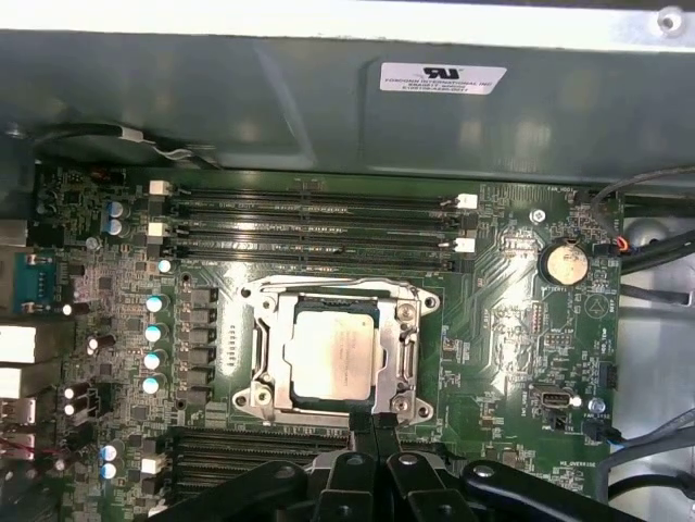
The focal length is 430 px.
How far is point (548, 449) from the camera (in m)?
0.218
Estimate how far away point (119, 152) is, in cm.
20.1
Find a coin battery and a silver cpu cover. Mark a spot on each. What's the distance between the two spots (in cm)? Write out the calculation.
Coin battery: pixel (564, 262), depth ≈ 21.2 cm
Silver cpu cover: pixel (407, 348), depth ≈ 21.3 cm
Offset in the image plane ≈ 8.8 cm
Depth offset = 21.3 - 21.2 = 0.1 cm
Distance = sqrt(offset in the image plane^2 + depth offset^2) = sqrt(8.8^2 + 0.1^2) = 8.8 cm
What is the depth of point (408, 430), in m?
0.219
